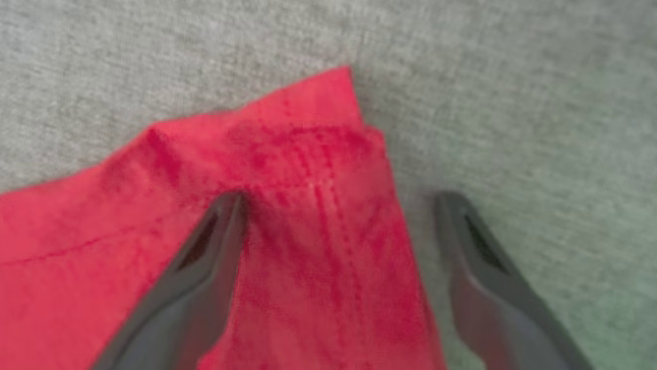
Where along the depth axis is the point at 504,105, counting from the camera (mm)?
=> Approximately 84 mm.
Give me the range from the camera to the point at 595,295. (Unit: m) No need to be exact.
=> I'd say 0.09 m.
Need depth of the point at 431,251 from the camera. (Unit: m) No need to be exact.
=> 0.09 m or so.
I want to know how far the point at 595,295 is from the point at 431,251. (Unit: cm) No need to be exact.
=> Estimated: 3 cm.
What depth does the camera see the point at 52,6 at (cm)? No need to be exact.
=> 9 cm, roughly.
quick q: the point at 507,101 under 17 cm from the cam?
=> Yep.
